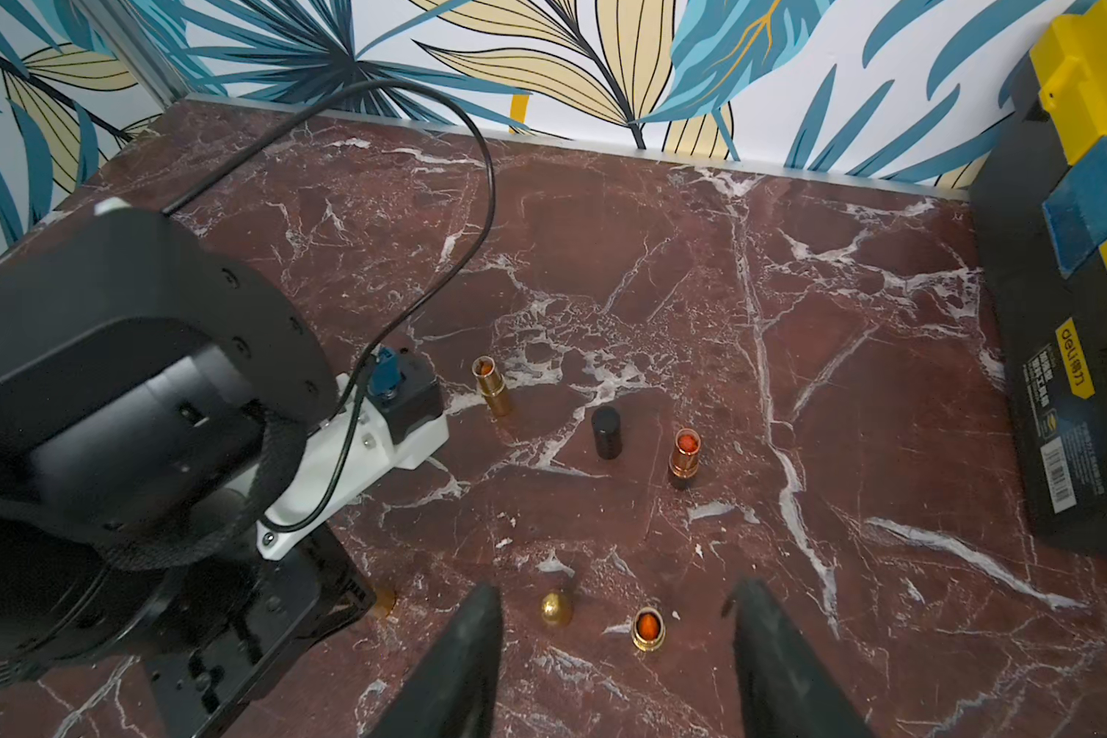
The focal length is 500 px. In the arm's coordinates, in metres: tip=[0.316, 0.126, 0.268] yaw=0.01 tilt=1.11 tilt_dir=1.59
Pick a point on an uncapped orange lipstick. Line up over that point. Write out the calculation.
Uncapped orange lipstick: at (649, 629)
Going straight down, the gripper lands at: (626, 689)
Error right in the picture ≈ 0.013 m
Error up in the picture ≈ 0.023 m
Picture right, in the arm's axes = (cos(yaw), sin(yaw)) = (cos(0.01), sin(0.01)) = (1.000, 0.010)
Picture up, in the arm's axes = (-sin(yaw), cos(yaw)) = (-0.010, 1.000)
Move = error right × picture right + error up × picture up = 0.013 × (1.000, 0.010) + 0.023 × (-0.010, 1.000) = (0.013, 0.023) m
Goal = tip + move = (0.316, 0.126) + (0.013, 0.023) = (0.329, 0.149) m
Length of the move = √(0.013² + 0.023²) = 0.026 m
Lined up before moving (within 0.02 m)? 0.026 ≥ 0.02, so no
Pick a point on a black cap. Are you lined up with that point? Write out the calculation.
Black cap: at (608, 433)
Going straight down, the gripper lands at: (626, 689)
Error right in the picture ≈ -0.011 m
Error up in the picture ≈ 0.133 m
Picture right, in the arm's axes = (cos(yaw), sin(yaw)) = (cos(0.01), sin(0.01)) = (1.000, 0.010)
Picture up, in the arm's axes = (-sin(yaw), cos(yaw)) = (-0.010, 1.000)
Move = error right × picture right + error up × picture up = -0.011 × (1.000, 0.010) + 0.133 × (-0.010, 1.000) = (-0.012, 0.133) m
Goal = tip + move = (0.316, 0.126) + (-0.012, 0.133) = (0.304, 0.259) m
Length of the move = √((-0.012)² + 0.133²) = 0.134 m
Lined up (within 0.02 m)? 0.134 ≥ 0.02, so no
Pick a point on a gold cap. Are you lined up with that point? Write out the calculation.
Gold cap: at (555, 606)
Going straight down, the gripper lands at: (626, 689)
Error right in the picture ≈ -0.042 m
Error up in the picture ≈ 0.035 m
Picture right, in the arm's axes = (cos(yaw), sin(yaw)) = (cos(0.01), sin(0.01)) = (1.000, 0.010)
Picture up, in the arm's axes = (-sin(yaw), cos(yaw)) = (-0.010, 1.000)
Move = error right × picture right + error up × picture up = -0.042 × (1.000, 0.010) + 0.035 × (-0.010, 1.000) = (-0.042, 0.035) m
Goal = tip + move = (0.316, 0.126) + (-0.042, 0.035) = (0.274, 0.161) m
Length of the move = √((-0.042)² + 0.035²) = 0.055 m
Lined up (within 0.02 m)? 0.055 ≥ 0.02, so no
